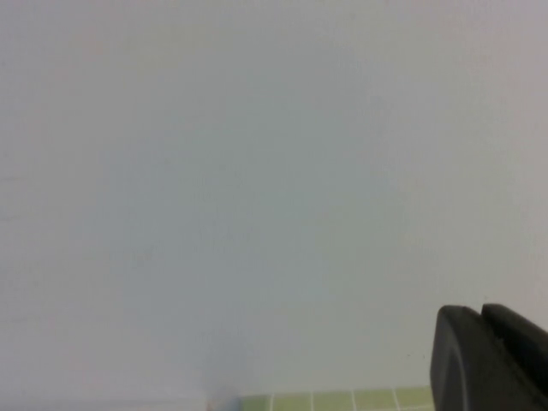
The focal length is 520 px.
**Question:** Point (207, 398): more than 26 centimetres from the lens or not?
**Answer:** Yes.

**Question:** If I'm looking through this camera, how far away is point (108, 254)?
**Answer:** 50.9 centimetres.

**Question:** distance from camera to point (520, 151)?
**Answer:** 44.5 centimetres.

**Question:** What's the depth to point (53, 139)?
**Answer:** 46.8 centimetres.

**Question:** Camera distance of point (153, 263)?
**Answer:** 51.0 centimetres.

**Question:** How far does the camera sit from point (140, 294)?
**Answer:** 52.4 centimetres.

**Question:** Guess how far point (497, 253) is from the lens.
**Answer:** 48.4 centimetres.

